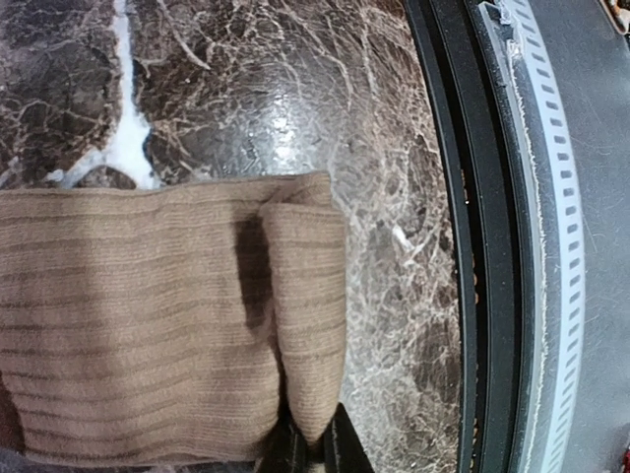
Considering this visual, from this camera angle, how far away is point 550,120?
15.7cm

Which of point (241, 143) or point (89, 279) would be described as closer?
point (89, 279)

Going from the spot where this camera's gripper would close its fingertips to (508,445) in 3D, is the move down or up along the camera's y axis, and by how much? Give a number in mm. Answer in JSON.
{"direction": "down", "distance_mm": 69}

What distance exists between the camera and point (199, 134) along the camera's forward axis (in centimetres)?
9.3

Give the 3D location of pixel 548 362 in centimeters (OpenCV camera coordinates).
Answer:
(14.1, 7.2, 15.3)

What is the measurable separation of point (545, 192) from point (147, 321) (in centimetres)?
19.0

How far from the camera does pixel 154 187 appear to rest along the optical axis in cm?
8.8

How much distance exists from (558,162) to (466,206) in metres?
0.092

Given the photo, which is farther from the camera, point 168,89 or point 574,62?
point 574,62

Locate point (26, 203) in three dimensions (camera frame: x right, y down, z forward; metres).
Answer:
(-0.068, -0.008, 0.062)

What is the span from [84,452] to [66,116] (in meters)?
0.096

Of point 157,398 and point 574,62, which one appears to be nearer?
point 157,398

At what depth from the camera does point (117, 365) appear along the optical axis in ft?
0.235

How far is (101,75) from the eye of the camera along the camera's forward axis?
0.267ft

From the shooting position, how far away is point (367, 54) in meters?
0.115

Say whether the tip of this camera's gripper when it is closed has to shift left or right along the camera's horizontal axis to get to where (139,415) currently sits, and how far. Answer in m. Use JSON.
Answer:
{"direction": "left", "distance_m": 0.047}

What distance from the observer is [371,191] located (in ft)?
0.372

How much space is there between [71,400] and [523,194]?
197 millimetres

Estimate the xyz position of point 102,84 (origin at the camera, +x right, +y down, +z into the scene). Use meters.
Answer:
(-0.061, -0.046, 0.082)

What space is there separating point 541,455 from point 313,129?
25.0 cm

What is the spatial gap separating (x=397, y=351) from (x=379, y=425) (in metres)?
0.031

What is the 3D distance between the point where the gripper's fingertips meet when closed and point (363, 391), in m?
0.028

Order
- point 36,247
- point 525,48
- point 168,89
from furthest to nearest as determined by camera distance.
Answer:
point 525,48, point 168,89, point 36,247

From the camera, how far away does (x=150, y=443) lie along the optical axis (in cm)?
7.6

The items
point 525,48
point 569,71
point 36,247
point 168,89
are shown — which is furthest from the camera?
point 569,71

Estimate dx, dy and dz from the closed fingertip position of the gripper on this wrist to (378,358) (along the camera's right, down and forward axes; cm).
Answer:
(2.3, -0.9, 2.3)

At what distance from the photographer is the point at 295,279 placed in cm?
7.6
